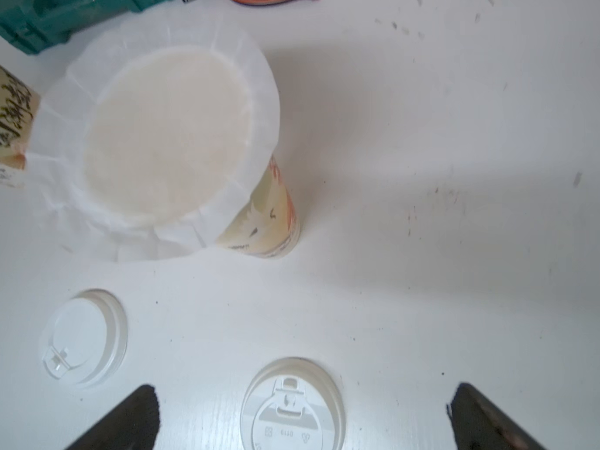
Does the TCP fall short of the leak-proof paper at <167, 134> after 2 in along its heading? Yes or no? yes
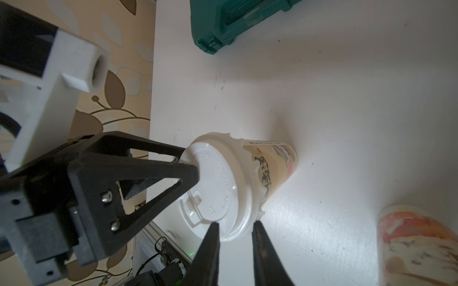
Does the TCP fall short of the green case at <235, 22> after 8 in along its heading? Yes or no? yes
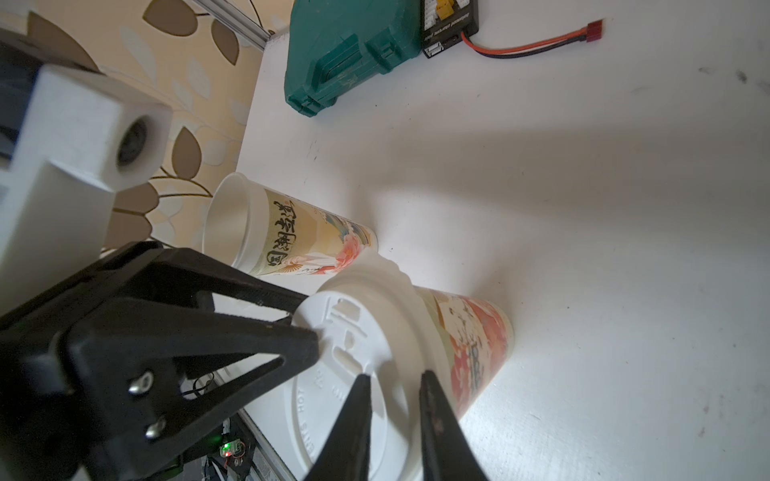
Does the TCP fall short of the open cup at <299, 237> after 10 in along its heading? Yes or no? no
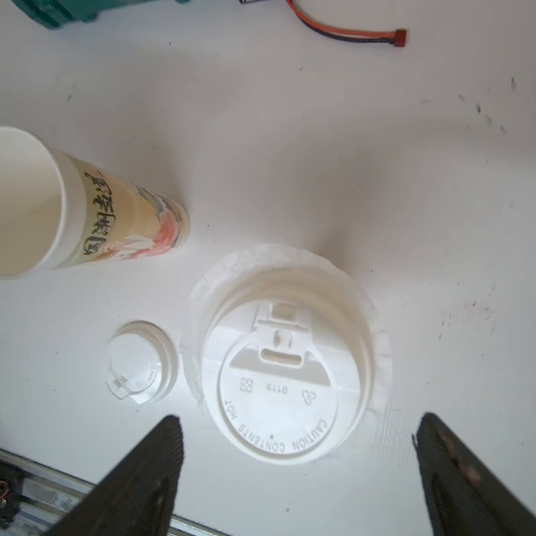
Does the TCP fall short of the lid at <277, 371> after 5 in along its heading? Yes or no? no
